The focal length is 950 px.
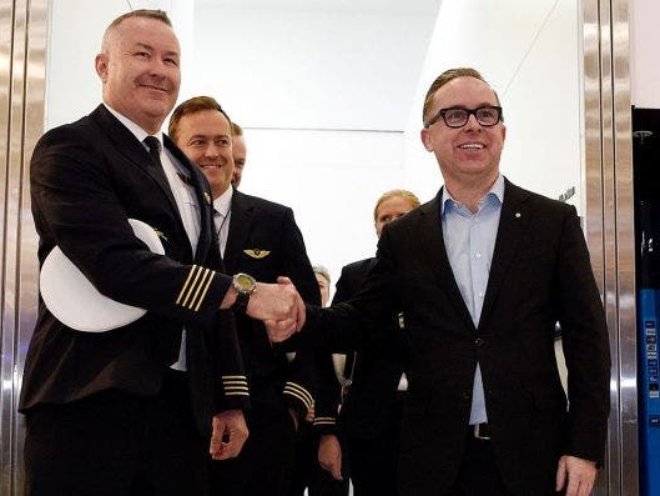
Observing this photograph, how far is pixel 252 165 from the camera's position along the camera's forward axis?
9357mm

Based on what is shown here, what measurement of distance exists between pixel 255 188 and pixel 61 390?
7749 millimetres

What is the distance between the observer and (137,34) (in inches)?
80.2

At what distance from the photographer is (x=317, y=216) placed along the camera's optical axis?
9375 mm

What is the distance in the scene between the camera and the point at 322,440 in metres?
2.86

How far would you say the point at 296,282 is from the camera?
2547 mm

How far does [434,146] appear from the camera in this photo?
7.45ft

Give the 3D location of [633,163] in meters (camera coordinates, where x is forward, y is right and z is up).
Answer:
(2.63, 0.83, 0.23)

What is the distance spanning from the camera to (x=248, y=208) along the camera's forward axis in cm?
259

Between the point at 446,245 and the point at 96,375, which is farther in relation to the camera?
the point at 446,245

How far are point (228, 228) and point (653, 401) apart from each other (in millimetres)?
1200

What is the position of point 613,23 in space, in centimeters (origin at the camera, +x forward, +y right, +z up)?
(258, 76, 61)

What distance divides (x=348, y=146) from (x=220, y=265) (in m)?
7.65

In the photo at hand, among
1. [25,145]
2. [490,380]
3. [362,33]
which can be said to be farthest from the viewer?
[362,33]

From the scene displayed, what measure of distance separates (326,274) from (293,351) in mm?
2408

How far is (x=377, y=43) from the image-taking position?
869 centimetres

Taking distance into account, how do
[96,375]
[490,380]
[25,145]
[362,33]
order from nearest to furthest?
[96,375], [490,380], [25,145], [362,33]

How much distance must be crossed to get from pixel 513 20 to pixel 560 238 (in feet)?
5.78

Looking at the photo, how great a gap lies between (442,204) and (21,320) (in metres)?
1.13

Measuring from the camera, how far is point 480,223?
2.17 metres

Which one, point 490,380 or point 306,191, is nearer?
point 490,380

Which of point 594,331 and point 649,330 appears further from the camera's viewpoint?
point 649,330

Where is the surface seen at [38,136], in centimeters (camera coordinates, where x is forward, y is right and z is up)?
(253, -78, 30)
